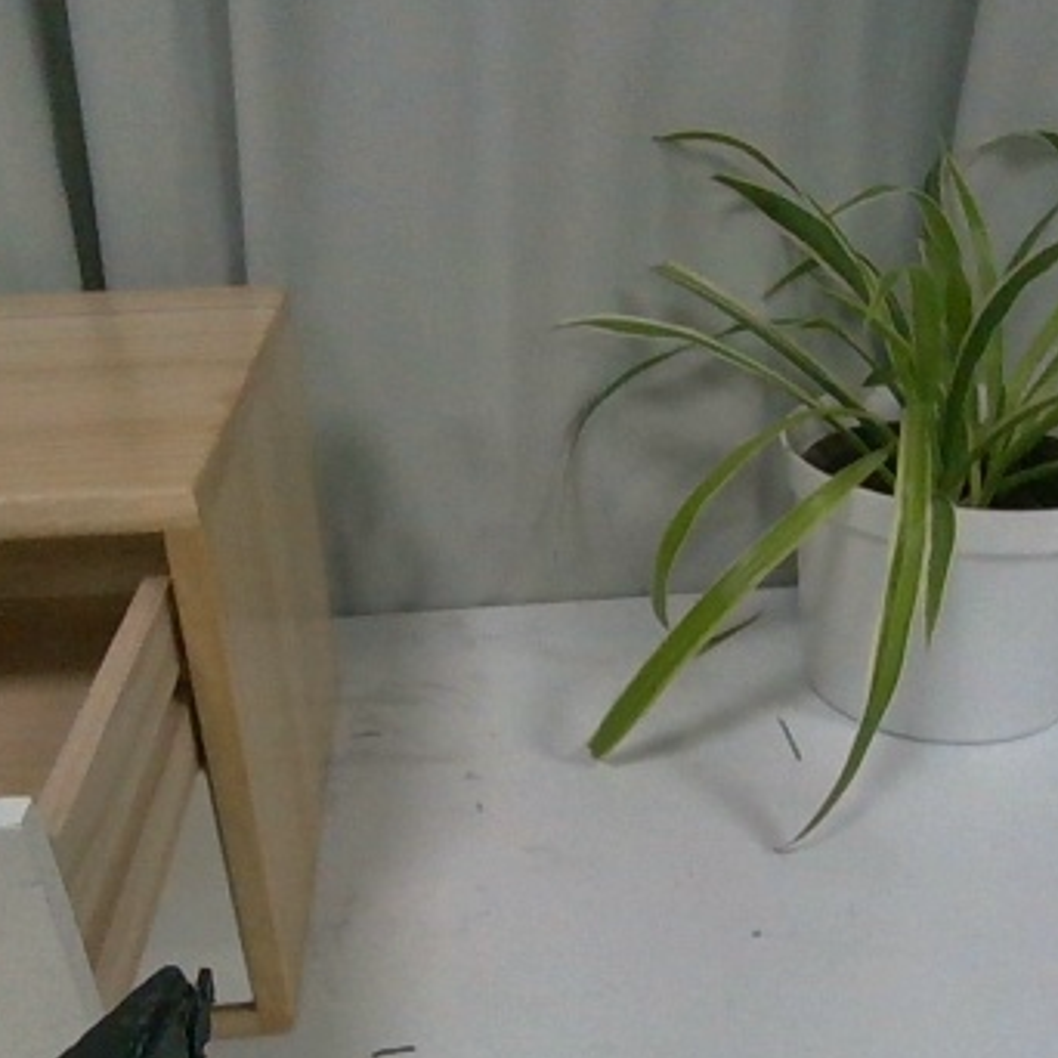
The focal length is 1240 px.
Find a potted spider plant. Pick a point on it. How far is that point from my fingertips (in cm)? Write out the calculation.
Where the fingertips would meet: pixel (649, 972), depth ≈ 10.0 cm
Potted spider plant: pixel (972, 419), depth ≈ 58.1 cm
Ahead = object depth − fingertip depth = 58.1 − 10.0 = 48.1 cm
Right of the fingertips ≈ 19.1 cm
Down from the fingertips ≈ -15.3 cm
Distance = √(ahead² + right² + down²) = √(48.1² + 19.1² + (-15.3)²) = 54.0 cm
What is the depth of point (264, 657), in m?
0.429
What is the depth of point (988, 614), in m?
0.561
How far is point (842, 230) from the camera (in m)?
0.614
